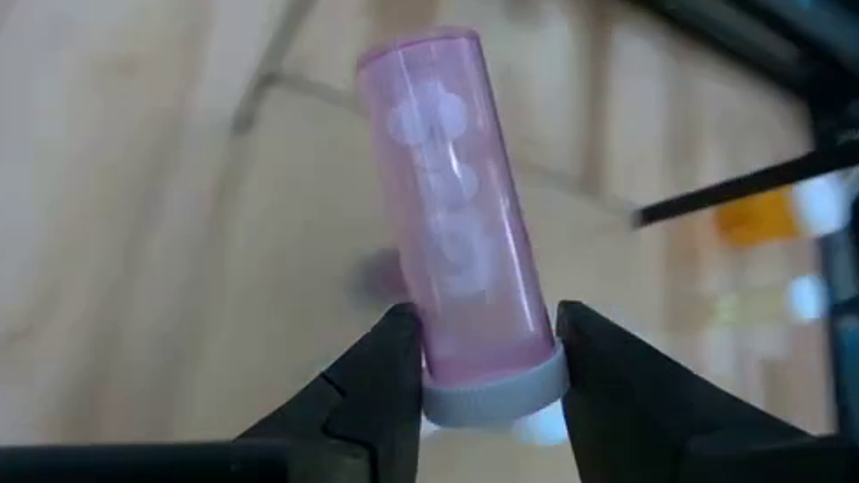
If a sensor reports each object's distance from the lens in meters, which reading would be higher, the pink bottle @ (494, 376) or the white cap @ (807, 295)?
the white cap
If a tool sweeps the pink bottle @ (494, 376) rightward in the camera image, does the pink bottle @ (494, 376) get closer to the white cap @ (807, 295)?
yes
If the arm picks up objects in order from the right of the image to the left, which does it grab first, the white cap @ (807, 295) or the pink bottle @ (494, 376)?
the white cap
